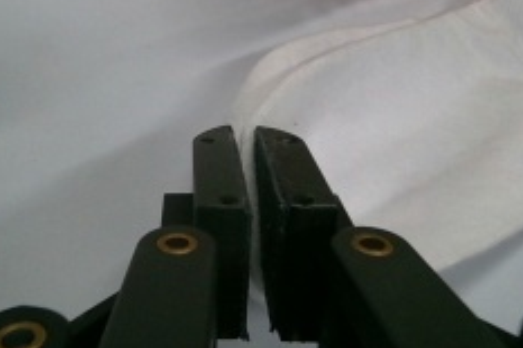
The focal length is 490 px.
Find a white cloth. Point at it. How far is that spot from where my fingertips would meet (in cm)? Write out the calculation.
Where the fingertips would meet: pixel (236, 194), depth ≈ 11.4 cm
White cloth: pixel (463, 117), depth ≈ 17.5 cm
Ahead = object depth - fingertip depth = 17.5 - 11.4 = 6.1 cm
Right of the fingertips ≈ 8.7 cm
Down from the fingertips ≈ -2.3 cm
Straight-line distance = sqrt(ahead^2 + right^2 + down^2) = sqrt(6.1^2 + 8.7^2 + (-2.3)^2) = 10.9 cm
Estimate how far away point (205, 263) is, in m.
0.068
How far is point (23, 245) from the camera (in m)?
0.107
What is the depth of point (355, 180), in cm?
13.9
